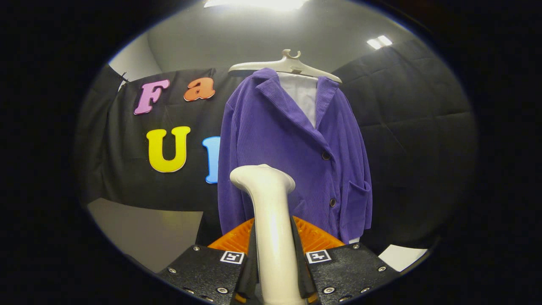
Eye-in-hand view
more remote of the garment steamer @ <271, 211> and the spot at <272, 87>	the spot at <272, 87>
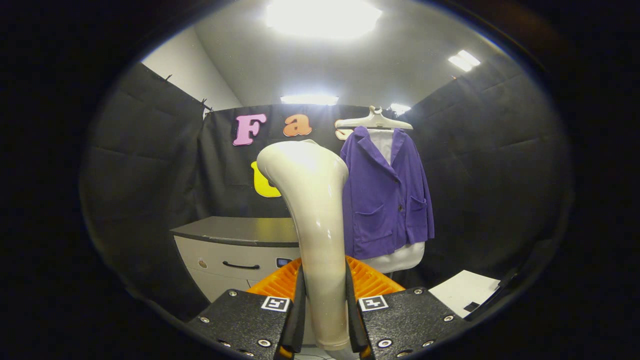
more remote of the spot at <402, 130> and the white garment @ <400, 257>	the spot at <402, 130>
